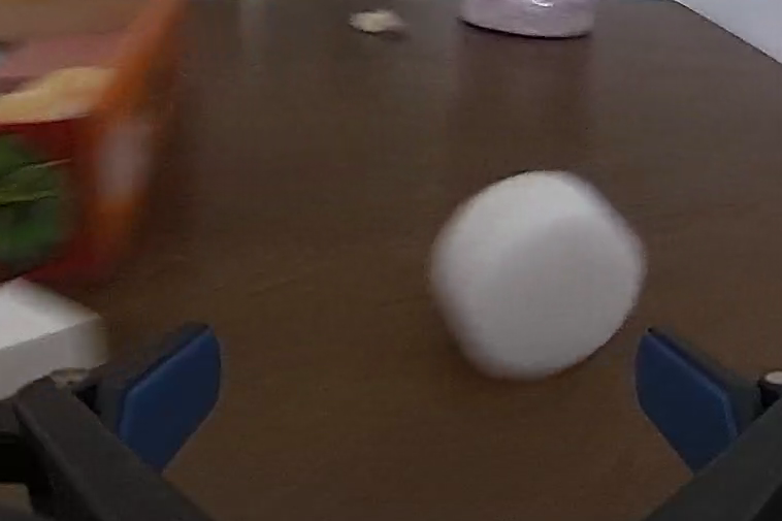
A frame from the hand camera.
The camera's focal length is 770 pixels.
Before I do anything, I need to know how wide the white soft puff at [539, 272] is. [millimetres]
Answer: 64 millimetres
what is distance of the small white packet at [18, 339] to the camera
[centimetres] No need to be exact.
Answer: The camera is 21 centimetres from the small white packet at [18, 339].
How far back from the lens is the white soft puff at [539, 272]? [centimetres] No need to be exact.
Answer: 22 centimetres.
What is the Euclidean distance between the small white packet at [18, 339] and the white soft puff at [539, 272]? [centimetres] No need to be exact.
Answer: Roughly 16 centimetres in a straight line.
